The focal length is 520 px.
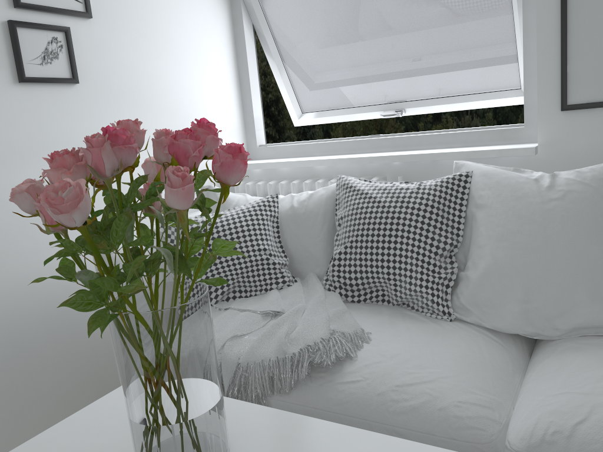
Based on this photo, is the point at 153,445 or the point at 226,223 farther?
the point at 226,223

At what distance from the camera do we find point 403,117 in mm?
6631

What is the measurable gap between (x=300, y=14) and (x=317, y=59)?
0.80ft

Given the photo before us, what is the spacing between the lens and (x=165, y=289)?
95 centimetres

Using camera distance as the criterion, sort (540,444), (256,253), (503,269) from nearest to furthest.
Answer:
(540,444)
(503,269)
(256,253)

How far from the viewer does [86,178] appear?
85cm

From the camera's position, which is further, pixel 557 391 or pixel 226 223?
pixel 226 223

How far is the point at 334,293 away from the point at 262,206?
1.39 ft

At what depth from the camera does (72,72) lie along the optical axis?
6.10ft

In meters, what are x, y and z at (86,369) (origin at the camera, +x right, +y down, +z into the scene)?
(-0.80, 0.53, 1.94)

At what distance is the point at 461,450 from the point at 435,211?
78cm

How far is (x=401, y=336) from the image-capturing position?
4.85 feet

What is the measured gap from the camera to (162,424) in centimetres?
83

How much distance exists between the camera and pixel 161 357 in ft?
2.65

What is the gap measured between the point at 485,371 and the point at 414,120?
5.59m

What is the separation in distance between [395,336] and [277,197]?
0.75 metres

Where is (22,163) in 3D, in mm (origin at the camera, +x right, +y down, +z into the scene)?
(-919, -205, 1720)

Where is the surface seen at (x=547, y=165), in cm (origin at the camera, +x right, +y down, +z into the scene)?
(90, -22, 192)

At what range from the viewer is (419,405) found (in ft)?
4.03

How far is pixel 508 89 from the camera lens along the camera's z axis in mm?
2409

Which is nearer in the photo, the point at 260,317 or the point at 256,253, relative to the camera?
the point at 260,317

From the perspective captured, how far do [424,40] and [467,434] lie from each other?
183cm

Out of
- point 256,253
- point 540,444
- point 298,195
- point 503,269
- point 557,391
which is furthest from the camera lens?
point 298,195
